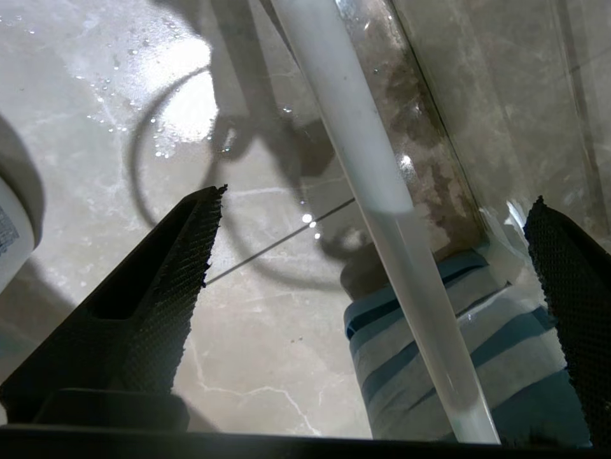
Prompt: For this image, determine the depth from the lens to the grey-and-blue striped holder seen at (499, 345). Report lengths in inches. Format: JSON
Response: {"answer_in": 7.3}

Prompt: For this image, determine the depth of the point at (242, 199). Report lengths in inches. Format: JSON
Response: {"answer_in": 10.5}

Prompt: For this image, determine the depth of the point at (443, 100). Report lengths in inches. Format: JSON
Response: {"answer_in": 8.0}

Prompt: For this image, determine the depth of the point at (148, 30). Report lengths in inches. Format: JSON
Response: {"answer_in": 8.7}

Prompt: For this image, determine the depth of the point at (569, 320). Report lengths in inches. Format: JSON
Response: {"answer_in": 3.7}

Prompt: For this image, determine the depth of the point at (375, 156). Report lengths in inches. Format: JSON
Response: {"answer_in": 4.5}

